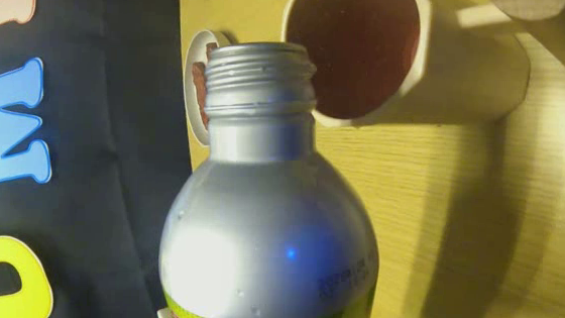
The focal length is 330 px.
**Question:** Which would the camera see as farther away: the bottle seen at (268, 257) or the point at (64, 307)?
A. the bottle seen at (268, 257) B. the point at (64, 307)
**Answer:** B

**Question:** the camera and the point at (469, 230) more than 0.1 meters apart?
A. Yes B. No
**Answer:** A

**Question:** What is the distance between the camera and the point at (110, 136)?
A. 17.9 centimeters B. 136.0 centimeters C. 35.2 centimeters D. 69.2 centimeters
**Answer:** D

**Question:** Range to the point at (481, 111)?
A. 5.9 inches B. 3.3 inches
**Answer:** A

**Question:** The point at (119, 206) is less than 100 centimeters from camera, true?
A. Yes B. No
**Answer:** A

